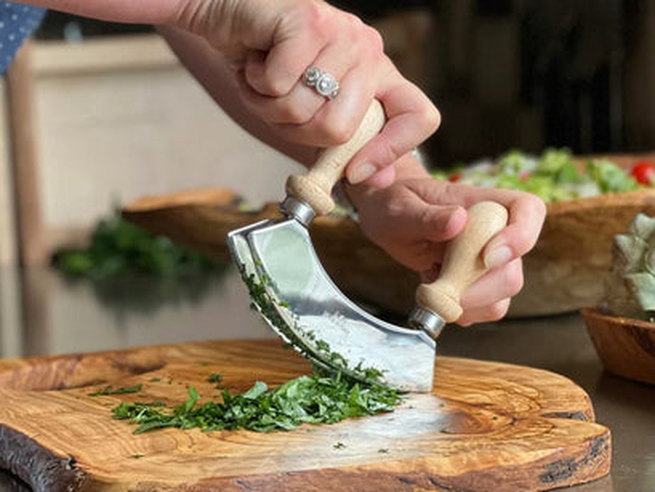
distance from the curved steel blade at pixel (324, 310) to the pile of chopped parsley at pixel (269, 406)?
0.3 feet
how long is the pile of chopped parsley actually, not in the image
0.6 feet
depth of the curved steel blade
4.4 feet
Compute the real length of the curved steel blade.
0.5 feet
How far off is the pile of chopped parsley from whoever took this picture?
4.2 feet
